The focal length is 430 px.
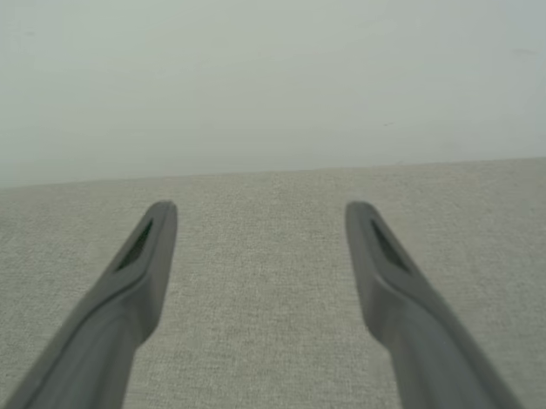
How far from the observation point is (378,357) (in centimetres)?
26.1

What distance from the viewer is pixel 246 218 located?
395 millimetres

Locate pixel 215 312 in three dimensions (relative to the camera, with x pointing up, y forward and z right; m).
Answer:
(-0.076, 0.300, -0.040)

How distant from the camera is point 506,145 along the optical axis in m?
0.610

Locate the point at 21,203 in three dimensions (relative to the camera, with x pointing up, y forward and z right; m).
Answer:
(0.002, 0.481, -0.292)

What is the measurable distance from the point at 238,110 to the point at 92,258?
322 mm

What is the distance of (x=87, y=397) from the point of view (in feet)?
0.212

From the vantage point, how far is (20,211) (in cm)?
46.3

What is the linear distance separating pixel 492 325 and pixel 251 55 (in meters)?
0.435

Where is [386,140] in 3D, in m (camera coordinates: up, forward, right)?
(0.093, 0.618, 0.163)

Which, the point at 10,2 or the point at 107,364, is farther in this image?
the point at 10,2

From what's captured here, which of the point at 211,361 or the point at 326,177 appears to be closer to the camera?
the point at 211,361

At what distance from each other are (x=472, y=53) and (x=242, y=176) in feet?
1.107

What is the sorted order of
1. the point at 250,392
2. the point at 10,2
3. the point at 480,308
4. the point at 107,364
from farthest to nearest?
the point at 10,2, the point at 480,308, the point at 250,392, the point at 107,364

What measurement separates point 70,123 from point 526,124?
0.665 m

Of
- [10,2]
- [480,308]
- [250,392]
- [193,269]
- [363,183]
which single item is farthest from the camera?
[10,2]

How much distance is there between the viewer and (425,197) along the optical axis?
0.403 meters

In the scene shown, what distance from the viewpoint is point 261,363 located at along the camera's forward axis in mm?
264

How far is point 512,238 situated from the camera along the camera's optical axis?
13.48 inches

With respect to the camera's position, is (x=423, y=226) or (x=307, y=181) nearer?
(x=423, y=226)

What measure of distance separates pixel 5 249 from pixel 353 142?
0.456m

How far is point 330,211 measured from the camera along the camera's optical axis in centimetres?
39.5

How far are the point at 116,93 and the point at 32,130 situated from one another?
167 millimetres
